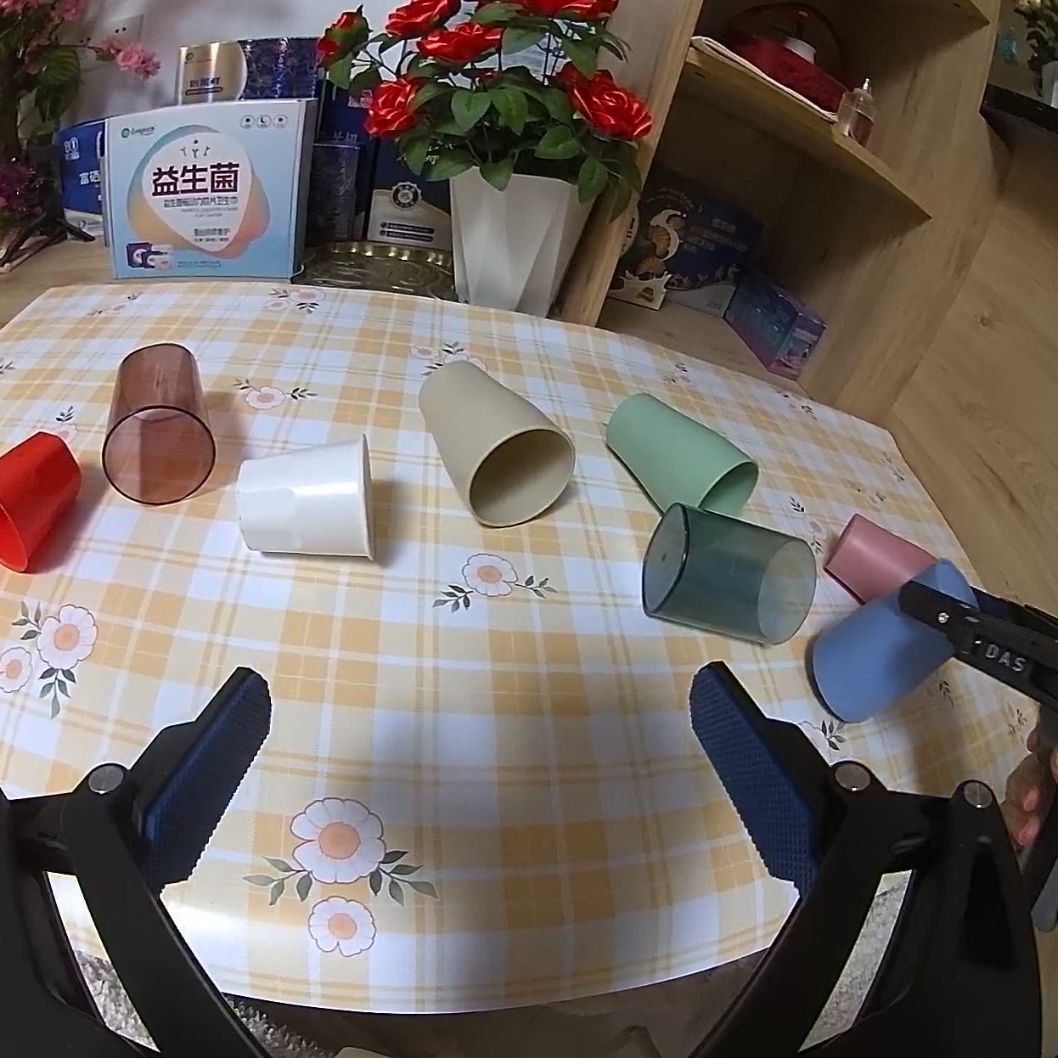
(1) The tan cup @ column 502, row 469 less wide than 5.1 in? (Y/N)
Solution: Y.
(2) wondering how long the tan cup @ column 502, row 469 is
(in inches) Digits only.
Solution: 4.5
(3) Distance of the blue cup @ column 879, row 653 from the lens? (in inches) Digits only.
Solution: 9.0
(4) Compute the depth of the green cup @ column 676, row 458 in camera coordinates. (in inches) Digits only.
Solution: 12.8
